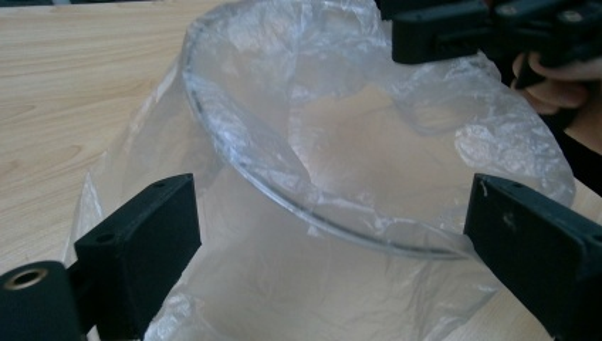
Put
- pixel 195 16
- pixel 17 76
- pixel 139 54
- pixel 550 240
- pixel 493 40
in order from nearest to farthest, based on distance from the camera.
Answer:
pixel 550 240, pixel 493 40, pixel 17 76, pixel 139 54, pixel 195 16

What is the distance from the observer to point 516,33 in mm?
132

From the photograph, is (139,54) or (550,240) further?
(139,54)

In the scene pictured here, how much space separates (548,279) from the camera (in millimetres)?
66

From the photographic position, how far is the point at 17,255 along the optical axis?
202 mm

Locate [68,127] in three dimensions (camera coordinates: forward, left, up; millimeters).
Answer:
(272, 207, 39)

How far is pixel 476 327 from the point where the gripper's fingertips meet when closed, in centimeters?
22.6

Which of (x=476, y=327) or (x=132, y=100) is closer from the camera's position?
(x=476, y=327)

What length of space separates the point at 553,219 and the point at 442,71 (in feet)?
0.49

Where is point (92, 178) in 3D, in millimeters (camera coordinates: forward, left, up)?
(247, 168, -6)

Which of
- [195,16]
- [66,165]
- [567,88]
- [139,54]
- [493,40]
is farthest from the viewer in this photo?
[195,16]

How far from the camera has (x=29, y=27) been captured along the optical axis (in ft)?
1.11

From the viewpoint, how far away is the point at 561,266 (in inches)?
2.46

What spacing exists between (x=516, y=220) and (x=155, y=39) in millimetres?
428

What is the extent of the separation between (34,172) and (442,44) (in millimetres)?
296

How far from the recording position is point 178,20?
426 mm

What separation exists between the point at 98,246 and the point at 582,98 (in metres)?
0.25

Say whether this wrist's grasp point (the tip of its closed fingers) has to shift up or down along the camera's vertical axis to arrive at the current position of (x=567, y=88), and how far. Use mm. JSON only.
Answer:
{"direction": "up", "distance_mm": 55}

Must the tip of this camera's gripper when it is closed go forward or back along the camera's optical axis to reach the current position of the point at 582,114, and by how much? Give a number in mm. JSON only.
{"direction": "forward", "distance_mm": 82}

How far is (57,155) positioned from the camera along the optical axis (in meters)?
0.25

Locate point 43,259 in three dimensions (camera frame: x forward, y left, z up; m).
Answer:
(0.206, 0.174, -0.059)

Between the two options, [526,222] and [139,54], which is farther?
[139,54]

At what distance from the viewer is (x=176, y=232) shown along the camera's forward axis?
0.08 m

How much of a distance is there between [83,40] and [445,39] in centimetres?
38.8

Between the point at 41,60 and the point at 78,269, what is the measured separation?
0.36 metres

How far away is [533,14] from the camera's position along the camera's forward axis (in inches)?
5.05

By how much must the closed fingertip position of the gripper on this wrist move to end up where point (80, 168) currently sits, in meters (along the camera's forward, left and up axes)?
(0.137, 0.191, 0.010)
